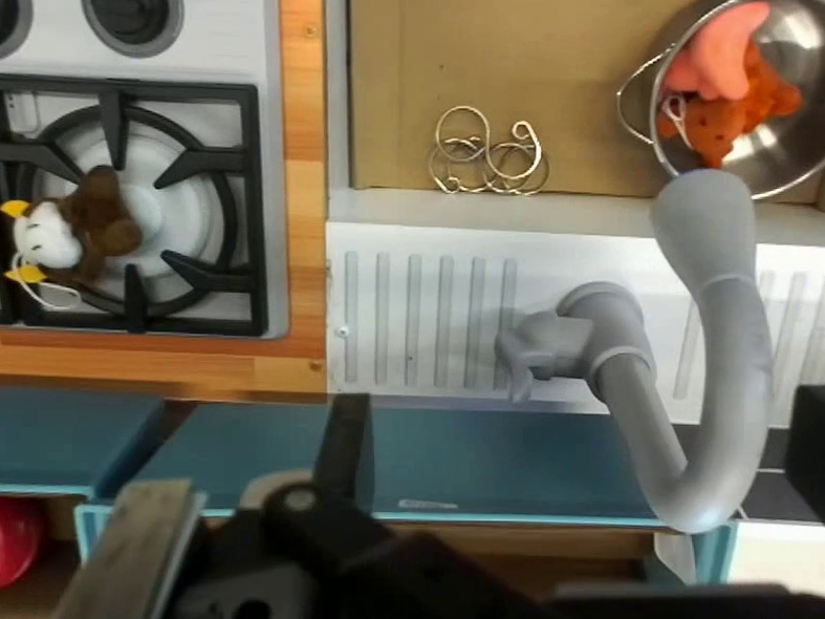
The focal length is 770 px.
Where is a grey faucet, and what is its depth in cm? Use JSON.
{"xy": [581, 341], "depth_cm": 39.1}
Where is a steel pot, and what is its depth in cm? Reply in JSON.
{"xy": [815, 47], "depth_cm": 43.2}
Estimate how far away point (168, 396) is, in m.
0.465
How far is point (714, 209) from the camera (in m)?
0.274
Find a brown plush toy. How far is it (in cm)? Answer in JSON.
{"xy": [73, 231], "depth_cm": 37.6}
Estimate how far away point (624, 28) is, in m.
0.466
